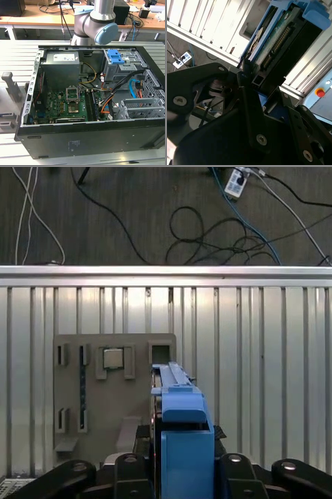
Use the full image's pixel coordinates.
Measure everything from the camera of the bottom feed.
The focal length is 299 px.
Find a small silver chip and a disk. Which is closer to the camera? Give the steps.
Small silver chip: at (113, 358), depth ≈ 49.8 cm
Disk: at (184, 415), depth ≈ 12.4 cm
Comparison: 12.4 < 49.8
Answer: disk
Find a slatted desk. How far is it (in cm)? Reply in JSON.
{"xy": [294, 367], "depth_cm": 52.5}
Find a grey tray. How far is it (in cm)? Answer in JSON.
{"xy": [111, 390], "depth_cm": 50.5}
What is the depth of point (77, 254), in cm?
136.0
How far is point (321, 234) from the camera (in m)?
1.40
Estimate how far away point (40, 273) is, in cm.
51.2
